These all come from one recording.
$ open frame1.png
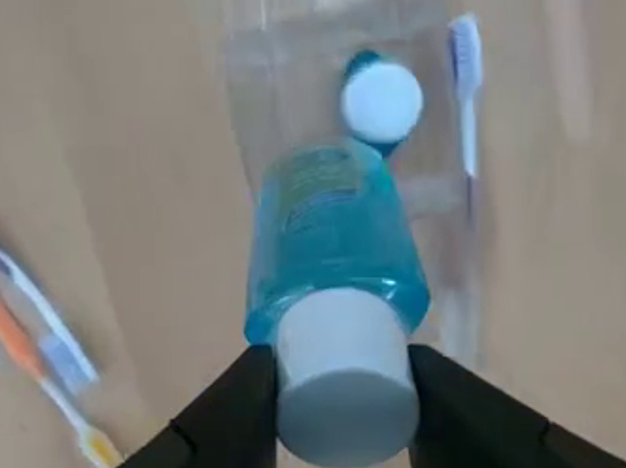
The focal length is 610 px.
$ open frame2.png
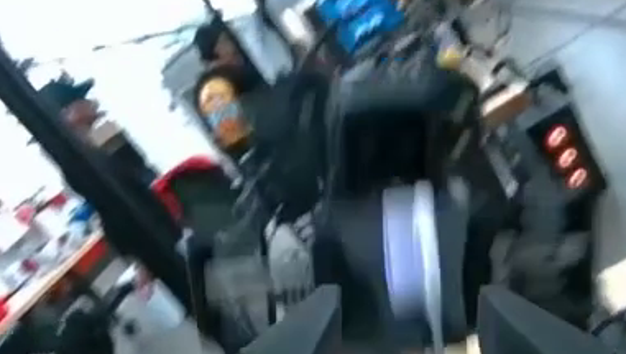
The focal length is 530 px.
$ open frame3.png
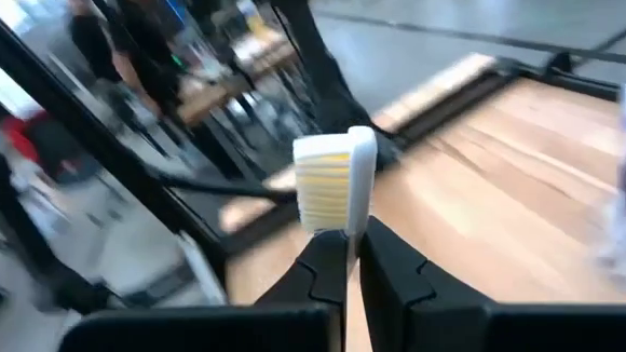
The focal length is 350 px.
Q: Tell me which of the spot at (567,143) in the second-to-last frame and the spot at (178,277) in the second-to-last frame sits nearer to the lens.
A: spot at (178,277) in the second-to-last frame
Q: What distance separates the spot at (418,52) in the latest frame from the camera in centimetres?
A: 305.7
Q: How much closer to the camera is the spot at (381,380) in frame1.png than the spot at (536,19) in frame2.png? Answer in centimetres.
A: 547.5
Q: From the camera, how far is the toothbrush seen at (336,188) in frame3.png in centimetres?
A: 9.3
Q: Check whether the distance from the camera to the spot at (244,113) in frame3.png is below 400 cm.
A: Yes.
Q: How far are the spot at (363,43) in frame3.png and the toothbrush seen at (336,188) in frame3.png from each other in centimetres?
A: 410.1
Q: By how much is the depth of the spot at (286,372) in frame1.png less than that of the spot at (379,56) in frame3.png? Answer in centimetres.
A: 328.3
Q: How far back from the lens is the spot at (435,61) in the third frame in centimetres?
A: 278.6
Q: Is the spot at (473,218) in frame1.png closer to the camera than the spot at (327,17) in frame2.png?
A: Yes.
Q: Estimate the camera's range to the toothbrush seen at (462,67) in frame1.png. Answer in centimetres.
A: 26.4
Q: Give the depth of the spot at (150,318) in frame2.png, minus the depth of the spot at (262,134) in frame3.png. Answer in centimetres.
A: 185.5
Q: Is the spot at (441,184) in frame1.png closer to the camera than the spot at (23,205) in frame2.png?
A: Yes.
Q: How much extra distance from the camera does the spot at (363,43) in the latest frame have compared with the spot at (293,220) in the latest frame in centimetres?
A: 317.2
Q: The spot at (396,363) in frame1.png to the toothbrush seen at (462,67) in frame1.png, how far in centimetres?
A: 19.9
